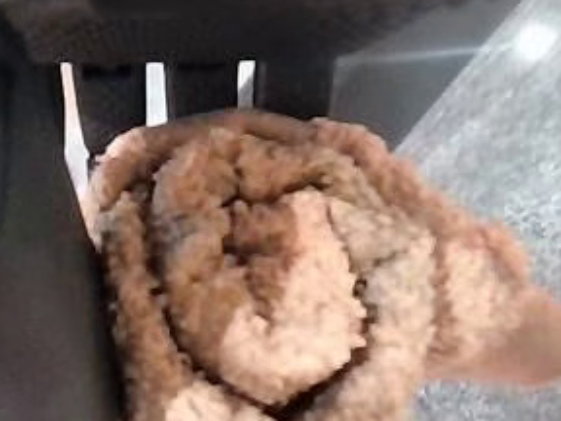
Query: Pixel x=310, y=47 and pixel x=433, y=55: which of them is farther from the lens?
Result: pixel x=433, y=55
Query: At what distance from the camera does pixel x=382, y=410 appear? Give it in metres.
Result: about 0.085 meters
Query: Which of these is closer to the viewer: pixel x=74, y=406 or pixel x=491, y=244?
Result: pixel x=74, y=406
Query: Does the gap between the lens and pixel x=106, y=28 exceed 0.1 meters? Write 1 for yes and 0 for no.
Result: 0
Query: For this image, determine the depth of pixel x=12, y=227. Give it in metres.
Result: about 0.056 meters
